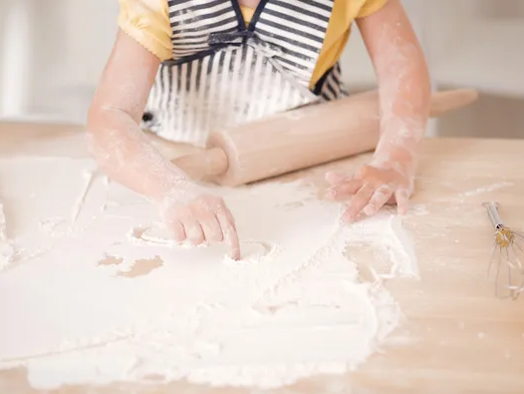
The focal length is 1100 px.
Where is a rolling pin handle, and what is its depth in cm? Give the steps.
Position in the image: (203, 164)
Endpoints: (176, 166), (228, 162)
Size in the image = sqrt((228 - 176)**2 + (166 - 162)**2) = 52 px
Actual size ~ 6.5 cm
Distance = focal length * actual size / size in the image = 1100 * 6.5 / 52 = 137.5 cm
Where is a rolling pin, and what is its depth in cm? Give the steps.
Position in the image: (300, 140)
Endpoints: (183, 170), (476, 92)
Size in the image = sqrt((476 - 183)**2 + (170 - 92)**2) = 303 px
Actual size ~ 38.8 cm
Distance = focal length * actual size / size in the image = 1100 * 38.8 / 303 = 140.9 cm
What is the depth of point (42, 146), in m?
1.50
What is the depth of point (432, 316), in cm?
111.1
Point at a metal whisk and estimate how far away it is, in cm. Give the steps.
Position in the image: (505, 256)
Endpoints: (496, 202), (512, 298)
Size in the image = sqrt((512 - 496)**2 + (298 - 202)**2) = 97 px
Actual size ~ 10.6 cm
Distance = focal length * actual size / size in the image = 1100 * 10.6 / 97 = 120.2 cm
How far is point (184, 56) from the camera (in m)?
1.50
